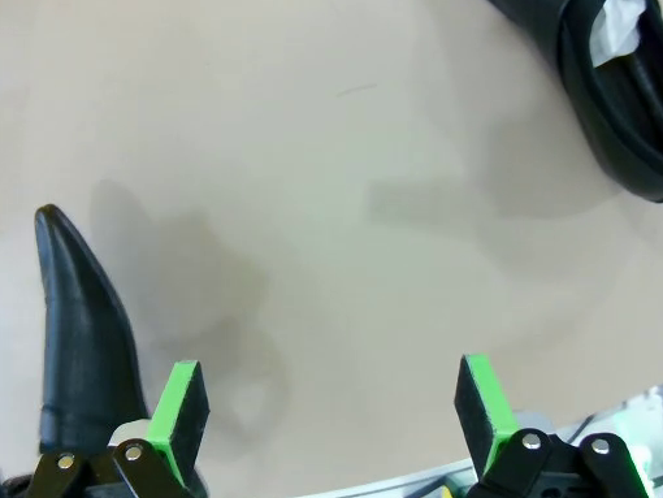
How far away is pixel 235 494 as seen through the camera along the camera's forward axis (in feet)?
1.413

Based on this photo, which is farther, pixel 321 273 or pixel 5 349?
pixel 5 349

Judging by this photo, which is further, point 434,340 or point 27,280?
point 27,280

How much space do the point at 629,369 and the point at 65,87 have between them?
1.729 feet

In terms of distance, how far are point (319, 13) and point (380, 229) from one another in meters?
0.156

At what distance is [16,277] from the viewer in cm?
42.4

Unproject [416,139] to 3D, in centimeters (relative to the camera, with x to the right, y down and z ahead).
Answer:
(5.7, -7.2, 30.5)

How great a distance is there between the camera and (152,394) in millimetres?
417

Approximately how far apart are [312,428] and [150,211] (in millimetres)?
227

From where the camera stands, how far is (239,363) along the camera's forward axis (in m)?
0.383

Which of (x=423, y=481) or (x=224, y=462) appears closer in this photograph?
(x=224, y=462)

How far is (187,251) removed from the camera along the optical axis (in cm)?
36.6

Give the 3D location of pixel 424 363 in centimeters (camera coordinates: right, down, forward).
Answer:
(7.0, 8.7, 34.6)

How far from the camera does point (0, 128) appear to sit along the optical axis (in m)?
0.382

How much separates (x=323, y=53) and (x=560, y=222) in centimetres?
20.0

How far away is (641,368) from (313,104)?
0.323 meters

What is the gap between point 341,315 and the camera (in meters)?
0.350

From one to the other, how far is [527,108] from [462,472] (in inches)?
16.98

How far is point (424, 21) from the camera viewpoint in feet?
0.926

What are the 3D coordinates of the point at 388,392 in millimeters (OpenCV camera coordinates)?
(45, 113, 360)

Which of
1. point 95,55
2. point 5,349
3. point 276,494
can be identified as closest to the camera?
point 95,55

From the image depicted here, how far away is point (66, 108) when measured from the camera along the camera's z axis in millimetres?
358

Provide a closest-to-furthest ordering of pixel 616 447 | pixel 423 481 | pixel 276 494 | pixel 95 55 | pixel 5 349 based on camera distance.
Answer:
pixel 616 447, pixel 95 55, pixel 276 494, pixel 5 349, pixel 423 481
